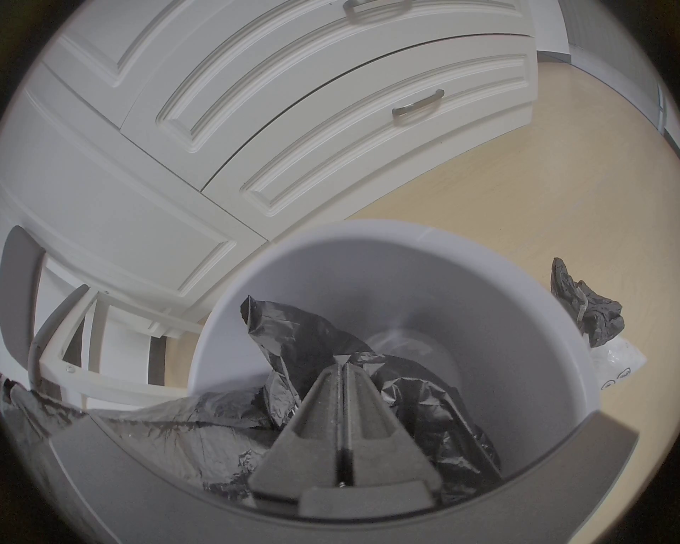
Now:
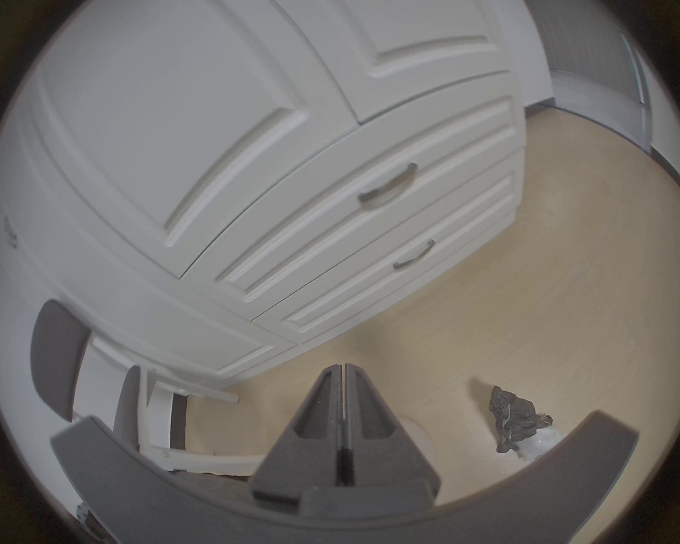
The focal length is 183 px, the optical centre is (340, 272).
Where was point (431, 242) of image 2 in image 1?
[440, 93]
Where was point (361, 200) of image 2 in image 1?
[347, 10]
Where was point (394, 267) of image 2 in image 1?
[394, 115]
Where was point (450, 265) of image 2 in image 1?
[462, 148]
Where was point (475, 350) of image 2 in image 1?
[506, 235]
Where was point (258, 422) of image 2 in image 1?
hidden
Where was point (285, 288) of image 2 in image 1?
[244, 126]
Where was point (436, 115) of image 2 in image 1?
out of view
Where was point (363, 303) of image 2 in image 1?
[354, 172]
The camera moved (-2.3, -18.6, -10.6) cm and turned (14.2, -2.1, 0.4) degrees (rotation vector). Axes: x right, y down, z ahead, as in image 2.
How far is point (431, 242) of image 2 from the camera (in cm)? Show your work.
Match in image 1: (440, 93)
Lens distortion: too large to triangulate
Estimated depth ≈ 38.4 cm
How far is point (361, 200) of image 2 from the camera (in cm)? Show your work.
Match in image 1: (347, 10)
Lens distortion: too large to triangulate
Estimated depth ≈ 28.0 cm
